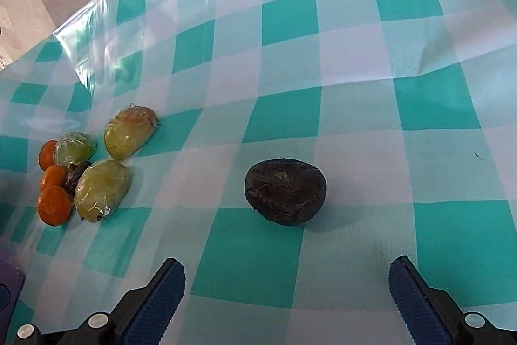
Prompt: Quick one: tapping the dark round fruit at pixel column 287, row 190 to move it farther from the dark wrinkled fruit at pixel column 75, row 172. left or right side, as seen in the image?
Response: left

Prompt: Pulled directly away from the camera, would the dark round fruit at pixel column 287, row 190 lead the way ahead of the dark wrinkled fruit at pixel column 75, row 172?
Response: no

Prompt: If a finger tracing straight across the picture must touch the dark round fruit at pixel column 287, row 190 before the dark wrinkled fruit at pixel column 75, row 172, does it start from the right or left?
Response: right

